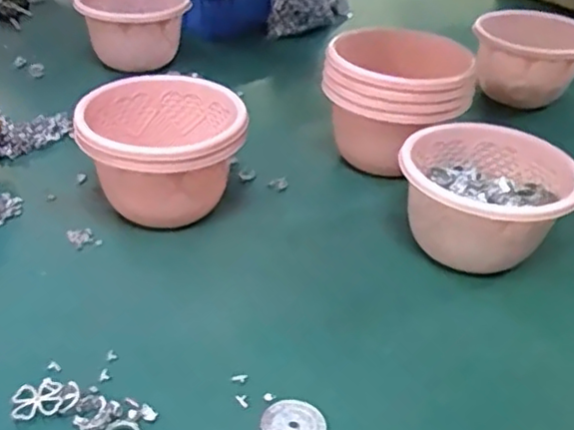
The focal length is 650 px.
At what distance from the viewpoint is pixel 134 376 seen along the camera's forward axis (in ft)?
1.496

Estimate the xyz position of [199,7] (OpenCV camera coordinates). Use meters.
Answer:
(-0.134, -0.307, 0.993)

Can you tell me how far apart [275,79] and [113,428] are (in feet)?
2.145

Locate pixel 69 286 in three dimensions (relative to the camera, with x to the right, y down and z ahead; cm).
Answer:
(-18.1, 6.0, 52.5)

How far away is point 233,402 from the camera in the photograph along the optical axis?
0.440 m

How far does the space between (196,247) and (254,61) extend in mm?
478

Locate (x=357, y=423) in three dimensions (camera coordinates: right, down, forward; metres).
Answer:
(0.047, 0.142, 0.431)

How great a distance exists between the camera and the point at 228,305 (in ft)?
1.728

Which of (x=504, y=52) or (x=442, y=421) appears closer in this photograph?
(x=442, y=421)

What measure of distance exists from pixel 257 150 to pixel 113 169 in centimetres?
23.1

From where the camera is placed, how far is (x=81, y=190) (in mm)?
649

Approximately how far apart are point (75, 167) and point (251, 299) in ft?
0.888

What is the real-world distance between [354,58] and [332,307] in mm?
278

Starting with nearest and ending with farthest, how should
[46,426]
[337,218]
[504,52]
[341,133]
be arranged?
[46,426] < [337,218] < [341,133] < [504,52]

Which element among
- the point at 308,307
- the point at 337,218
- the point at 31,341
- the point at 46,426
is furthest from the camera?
the point at 337,218

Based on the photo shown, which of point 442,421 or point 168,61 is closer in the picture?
point 442,421

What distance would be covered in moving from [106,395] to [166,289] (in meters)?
0.118

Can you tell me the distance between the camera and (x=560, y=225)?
0.636 meters

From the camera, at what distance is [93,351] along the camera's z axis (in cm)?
46.7

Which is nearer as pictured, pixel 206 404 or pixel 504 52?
pixel 206 404

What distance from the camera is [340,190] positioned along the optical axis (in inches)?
27.34

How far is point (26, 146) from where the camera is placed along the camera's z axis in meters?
0.705

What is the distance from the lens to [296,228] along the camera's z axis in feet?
2.057
